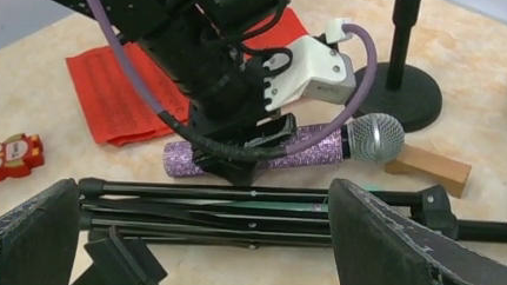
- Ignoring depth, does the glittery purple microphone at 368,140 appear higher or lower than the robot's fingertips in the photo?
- The glittery purple microphone at 368,140 is higher in the photo.
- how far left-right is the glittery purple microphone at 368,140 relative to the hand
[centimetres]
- 15.1 cm right, more or less.
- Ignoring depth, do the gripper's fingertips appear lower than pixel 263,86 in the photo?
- Yes.
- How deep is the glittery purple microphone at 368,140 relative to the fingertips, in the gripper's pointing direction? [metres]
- 0.222 m more.
